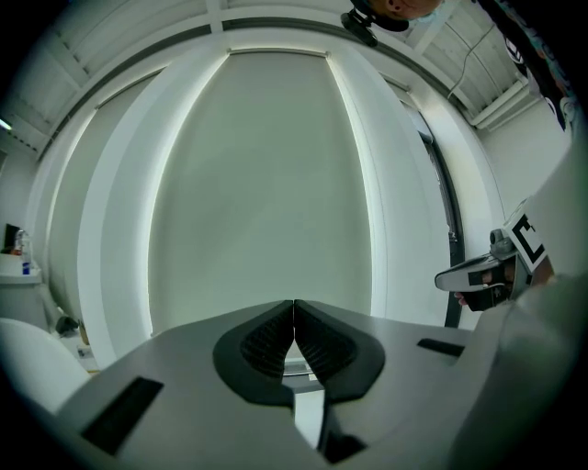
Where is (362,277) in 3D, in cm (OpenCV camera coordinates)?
(22.7, 14.6, 42.4)

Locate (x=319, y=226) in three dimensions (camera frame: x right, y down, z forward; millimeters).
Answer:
(79, -25, 432)

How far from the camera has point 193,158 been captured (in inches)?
16.68

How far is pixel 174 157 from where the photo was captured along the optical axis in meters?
0.42

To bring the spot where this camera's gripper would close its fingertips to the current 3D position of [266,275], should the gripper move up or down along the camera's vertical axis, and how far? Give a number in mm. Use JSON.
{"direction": "down", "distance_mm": 71}

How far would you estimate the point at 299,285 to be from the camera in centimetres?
40.4

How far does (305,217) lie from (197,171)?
42.3 cm

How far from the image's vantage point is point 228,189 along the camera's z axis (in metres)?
0.42

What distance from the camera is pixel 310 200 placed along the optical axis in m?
0.44

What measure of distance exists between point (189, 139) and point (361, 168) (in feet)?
2.34

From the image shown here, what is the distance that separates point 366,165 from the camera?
1.542ft

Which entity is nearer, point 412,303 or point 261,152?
point 412,303

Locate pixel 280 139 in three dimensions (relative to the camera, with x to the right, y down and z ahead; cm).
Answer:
(-5.1, -35.9, 46.2)

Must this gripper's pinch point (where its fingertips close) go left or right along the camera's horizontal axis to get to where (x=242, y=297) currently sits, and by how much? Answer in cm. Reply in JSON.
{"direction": "left", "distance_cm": 16.6}

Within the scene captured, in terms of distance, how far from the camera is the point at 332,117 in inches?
19.92

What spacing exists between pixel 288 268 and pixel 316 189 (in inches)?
10.69

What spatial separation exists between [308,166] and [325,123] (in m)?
0.26

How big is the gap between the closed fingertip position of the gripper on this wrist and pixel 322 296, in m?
0.34

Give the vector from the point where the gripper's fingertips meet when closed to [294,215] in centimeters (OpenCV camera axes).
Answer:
(-0.8, -11.2, 31.9)

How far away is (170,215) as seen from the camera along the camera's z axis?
1.284 ft

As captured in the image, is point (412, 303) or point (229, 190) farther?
point (229, 190)

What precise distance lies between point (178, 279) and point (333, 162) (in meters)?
0.68

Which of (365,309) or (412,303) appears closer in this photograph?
(412,303)

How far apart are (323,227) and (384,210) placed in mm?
212

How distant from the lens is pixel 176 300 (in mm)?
358
